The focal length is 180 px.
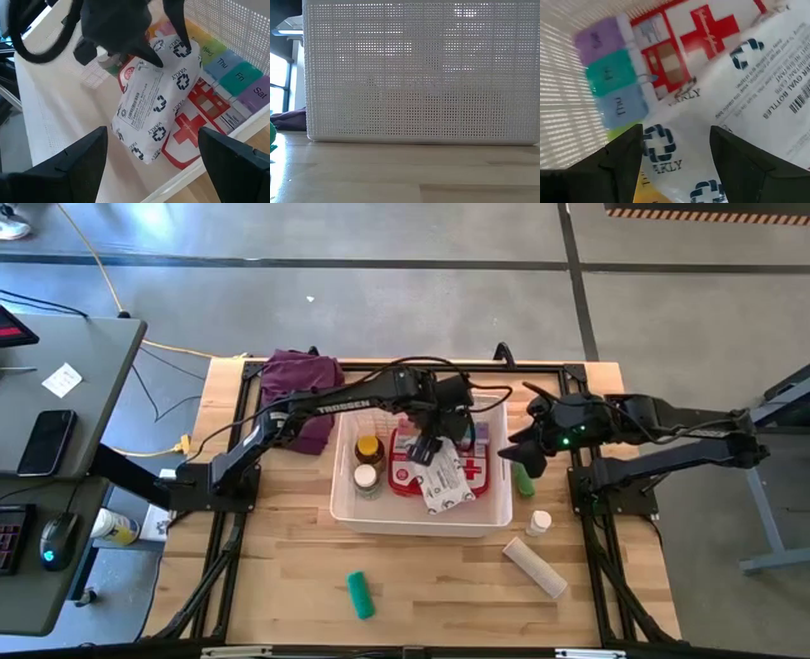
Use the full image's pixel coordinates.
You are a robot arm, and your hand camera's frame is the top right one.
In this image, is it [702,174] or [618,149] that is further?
[702,174]

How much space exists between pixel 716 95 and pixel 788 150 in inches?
2.61

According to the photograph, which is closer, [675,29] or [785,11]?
[785,11]

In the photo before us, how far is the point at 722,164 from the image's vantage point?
0.094 meters

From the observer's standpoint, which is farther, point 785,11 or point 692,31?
point 692,31

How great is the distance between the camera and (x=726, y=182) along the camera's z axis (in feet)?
0.293

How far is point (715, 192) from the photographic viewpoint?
115 millimetres

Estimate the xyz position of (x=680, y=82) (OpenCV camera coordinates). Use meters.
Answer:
(0.005, -0.018, 0.178)

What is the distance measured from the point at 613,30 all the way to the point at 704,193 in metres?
0.150

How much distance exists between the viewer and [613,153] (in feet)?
0.222

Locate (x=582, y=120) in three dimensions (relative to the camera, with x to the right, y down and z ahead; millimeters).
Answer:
(-75, 15, 142)

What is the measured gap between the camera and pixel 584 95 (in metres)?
0.154

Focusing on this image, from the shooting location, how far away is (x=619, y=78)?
0.527ft

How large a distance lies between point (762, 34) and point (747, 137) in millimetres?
68

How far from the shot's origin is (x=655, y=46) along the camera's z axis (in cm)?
18.1

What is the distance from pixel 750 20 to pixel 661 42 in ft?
0.276

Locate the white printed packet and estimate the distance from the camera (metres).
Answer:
(751,96), 0.120 metres

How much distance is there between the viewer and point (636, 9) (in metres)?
0.173
